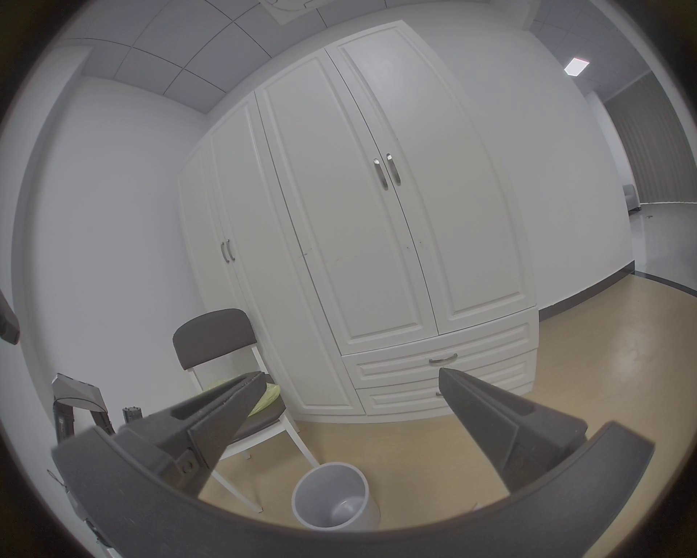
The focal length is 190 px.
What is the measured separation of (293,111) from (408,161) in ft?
1.751

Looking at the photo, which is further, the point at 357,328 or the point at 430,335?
the point at 357,328

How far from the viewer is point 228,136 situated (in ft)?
2.328

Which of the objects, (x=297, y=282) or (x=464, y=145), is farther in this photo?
(x=297, y=282)

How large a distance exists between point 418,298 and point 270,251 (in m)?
0.613

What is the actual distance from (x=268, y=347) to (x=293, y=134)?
3.212ft

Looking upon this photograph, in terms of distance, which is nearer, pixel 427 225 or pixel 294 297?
pixel 427 225

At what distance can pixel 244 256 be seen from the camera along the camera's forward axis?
80.1 centimetres

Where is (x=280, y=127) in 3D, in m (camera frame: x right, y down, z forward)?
(-0.289, -0.641, 0.634)

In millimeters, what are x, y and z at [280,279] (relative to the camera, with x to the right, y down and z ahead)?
(-285, -1, 767)

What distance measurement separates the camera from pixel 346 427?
33.01 inches

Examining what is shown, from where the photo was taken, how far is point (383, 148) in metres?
0.557

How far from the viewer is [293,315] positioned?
0.785m

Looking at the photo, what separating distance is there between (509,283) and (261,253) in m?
0.970

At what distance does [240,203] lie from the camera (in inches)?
29.70

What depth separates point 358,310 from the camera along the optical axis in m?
0.699

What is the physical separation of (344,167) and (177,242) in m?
1.127

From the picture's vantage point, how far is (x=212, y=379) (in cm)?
102.2

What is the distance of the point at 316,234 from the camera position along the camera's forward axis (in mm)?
685

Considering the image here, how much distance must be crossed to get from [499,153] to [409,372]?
0.872 meters

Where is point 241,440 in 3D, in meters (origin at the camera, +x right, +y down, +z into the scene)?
(-0.347, 0.519, 0.439)
